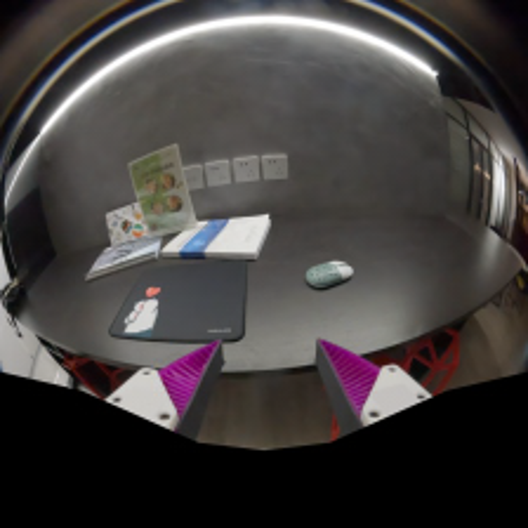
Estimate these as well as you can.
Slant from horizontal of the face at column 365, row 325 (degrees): 0
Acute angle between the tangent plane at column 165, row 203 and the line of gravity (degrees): 1
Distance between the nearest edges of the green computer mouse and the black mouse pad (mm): 125
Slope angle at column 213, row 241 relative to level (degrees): 1
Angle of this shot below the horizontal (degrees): 33
